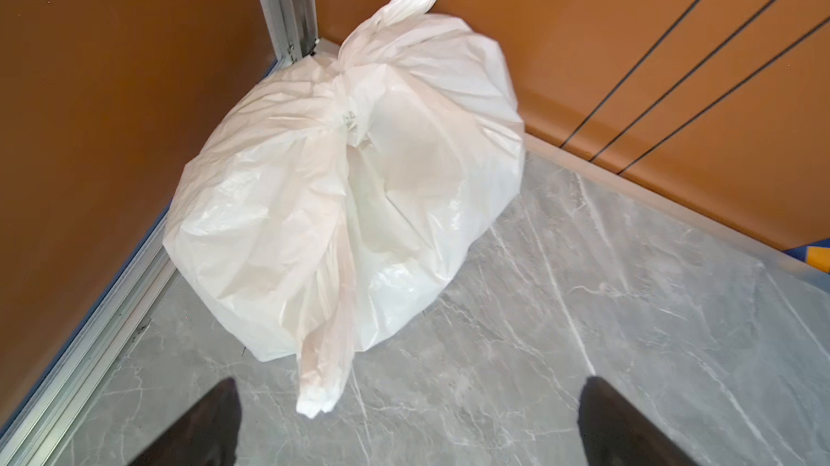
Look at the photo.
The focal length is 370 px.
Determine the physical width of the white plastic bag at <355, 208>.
Roughly 26.5 cm.

